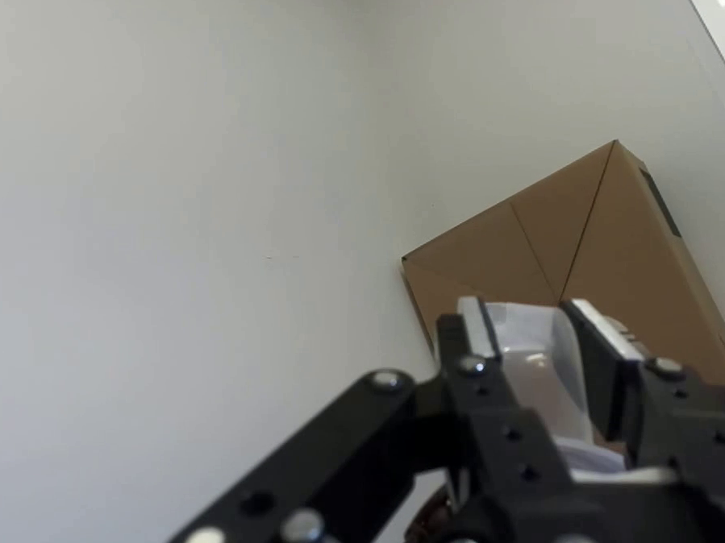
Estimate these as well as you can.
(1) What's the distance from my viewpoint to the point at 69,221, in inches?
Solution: Depth: 26.7in.
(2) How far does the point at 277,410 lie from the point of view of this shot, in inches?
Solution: 32.3in, roughly.
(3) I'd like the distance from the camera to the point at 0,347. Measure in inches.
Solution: About 22.7in.
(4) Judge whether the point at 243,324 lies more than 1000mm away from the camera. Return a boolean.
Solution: false
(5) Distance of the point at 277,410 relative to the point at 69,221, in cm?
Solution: I get 34.9cm.
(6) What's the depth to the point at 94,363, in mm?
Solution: The camera is 642mm from the point at 94,363.
